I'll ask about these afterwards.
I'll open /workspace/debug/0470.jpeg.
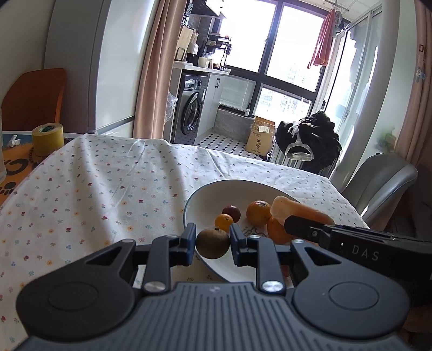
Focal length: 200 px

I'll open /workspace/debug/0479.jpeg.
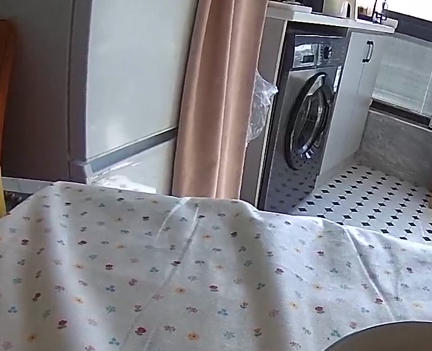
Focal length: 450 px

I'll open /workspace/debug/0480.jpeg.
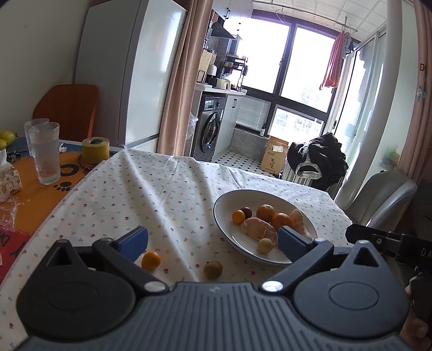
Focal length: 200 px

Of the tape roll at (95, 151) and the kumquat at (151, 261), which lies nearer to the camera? Should be the kumquat.
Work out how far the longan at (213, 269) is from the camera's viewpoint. 10.2 in.
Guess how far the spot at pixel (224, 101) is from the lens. 83.4 in or so.
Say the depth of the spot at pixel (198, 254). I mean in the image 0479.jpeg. It's 15.3 in away.
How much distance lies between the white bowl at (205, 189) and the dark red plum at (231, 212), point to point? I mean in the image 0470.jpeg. Roughly 2.0 in.
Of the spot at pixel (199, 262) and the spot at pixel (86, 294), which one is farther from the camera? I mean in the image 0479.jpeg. The spot at pixel (199, 262) is more distant.
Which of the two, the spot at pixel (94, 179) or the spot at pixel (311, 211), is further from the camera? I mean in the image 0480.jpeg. The spot at pixel (311, 211), by depth.
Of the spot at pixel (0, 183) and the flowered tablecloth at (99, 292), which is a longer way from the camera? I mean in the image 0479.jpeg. The spot at pixel (0, 183) is farther.
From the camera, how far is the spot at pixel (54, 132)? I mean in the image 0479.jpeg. Roughly 37.0 in from the viewpoint.
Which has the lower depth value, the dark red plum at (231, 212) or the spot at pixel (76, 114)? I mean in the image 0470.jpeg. The dark red plum at (231, 212), by the look of it.
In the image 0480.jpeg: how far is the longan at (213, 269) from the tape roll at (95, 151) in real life ~16.1 in
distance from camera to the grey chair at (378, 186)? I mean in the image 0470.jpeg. 33.9 in, roughly.
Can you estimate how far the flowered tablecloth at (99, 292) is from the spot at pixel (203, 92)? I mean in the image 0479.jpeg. roughly 35.7 in
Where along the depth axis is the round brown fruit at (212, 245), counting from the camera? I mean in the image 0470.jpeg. The depth is 4.9 in.
